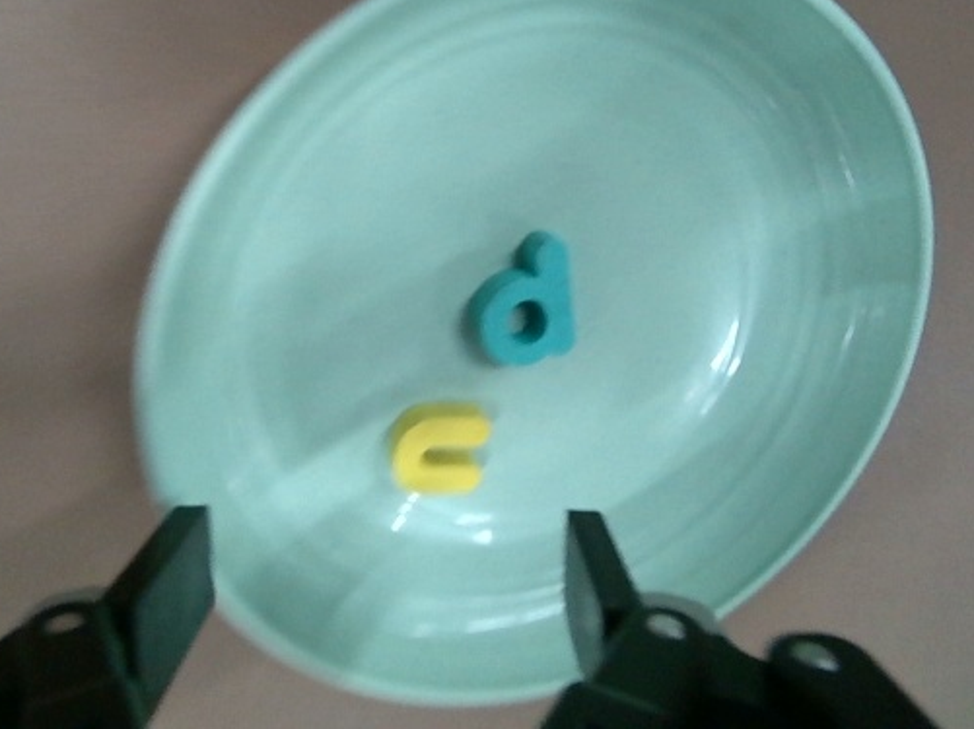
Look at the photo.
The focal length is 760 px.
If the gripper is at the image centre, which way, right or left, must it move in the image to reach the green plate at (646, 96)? right
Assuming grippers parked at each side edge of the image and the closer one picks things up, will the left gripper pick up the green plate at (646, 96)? no
